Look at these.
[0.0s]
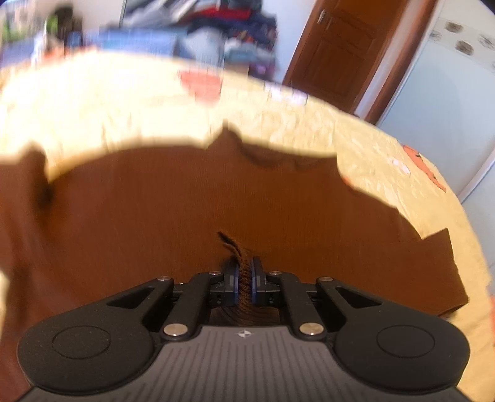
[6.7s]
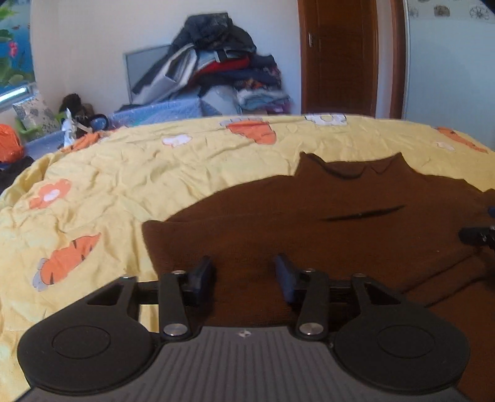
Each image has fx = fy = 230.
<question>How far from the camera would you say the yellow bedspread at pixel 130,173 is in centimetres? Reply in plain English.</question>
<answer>Maybe 31.9 centimetres.</answer>
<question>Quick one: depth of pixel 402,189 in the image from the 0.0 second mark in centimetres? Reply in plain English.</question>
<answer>Pixel 402,189 in the image from the 0.0 second mark sits about 34.0 centimetres away.</answer>
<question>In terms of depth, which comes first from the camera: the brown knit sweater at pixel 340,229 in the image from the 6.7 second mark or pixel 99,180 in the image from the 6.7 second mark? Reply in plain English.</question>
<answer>It looks like the brown knit sweater at pixel 340,229 in the image from the 6.7 second mark is nearer.</answer>
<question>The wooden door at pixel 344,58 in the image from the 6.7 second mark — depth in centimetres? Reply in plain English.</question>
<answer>197.1 centimetres.</answer>
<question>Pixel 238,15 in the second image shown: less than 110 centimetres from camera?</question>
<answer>no</answer>
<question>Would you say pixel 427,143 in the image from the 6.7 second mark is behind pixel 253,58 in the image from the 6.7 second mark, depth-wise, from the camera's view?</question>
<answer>no</answer>
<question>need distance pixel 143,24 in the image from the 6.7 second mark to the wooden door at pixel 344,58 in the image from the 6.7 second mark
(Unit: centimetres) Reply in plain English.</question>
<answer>The distance is about 216.4 centimetres.</answer>
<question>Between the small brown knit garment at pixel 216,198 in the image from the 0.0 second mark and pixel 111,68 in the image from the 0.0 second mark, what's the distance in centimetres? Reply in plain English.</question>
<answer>Looks like 40.0 centimetres.</answer>
